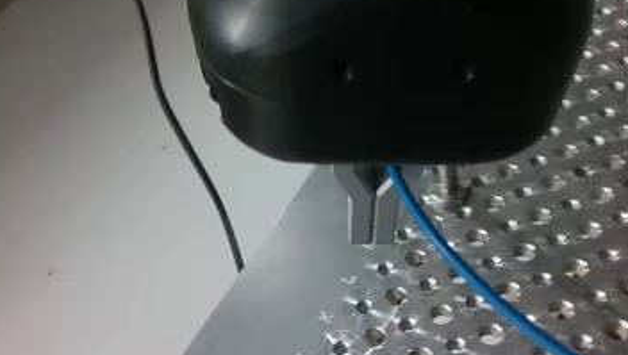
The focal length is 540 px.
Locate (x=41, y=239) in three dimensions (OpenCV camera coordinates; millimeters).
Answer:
(-624, 144, 1266)

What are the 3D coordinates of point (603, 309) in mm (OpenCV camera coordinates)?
(109, 50, 199)

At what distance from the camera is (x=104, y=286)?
1.127 m

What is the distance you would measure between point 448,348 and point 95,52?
181.7cm

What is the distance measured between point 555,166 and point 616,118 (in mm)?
41

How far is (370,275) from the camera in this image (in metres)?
0.234

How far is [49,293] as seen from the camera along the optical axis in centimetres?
114.8

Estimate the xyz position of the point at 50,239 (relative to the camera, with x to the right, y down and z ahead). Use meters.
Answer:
(-0.600, 0.143, 1.259)

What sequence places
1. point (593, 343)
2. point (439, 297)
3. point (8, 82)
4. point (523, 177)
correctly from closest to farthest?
point (593, 343), point (439, 297), point (523, 177), point (8, 82)

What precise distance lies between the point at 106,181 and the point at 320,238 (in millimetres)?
1214

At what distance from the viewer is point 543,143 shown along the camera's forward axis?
10.14 inches

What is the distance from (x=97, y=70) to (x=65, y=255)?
719 millimetres

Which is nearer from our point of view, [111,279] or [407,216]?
[407,216]

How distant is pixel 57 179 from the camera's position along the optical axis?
140.5 centimetres

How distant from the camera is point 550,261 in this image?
217 millimetres

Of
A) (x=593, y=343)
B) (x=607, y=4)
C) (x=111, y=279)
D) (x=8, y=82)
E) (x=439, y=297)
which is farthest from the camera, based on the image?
(x=8, y=82)

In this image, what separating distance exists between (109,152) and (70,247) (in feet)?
0.970

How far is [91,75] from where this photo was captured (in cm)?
170.1

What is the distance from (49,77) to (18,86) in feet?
0.328

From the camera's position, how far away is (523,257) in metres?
0.222

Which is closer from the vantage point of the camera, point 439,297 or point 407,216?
point 439,297

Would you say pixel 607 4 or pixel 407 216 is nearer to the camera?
pixel 407 216

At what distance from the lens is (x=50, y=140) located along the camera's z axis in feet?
4.994
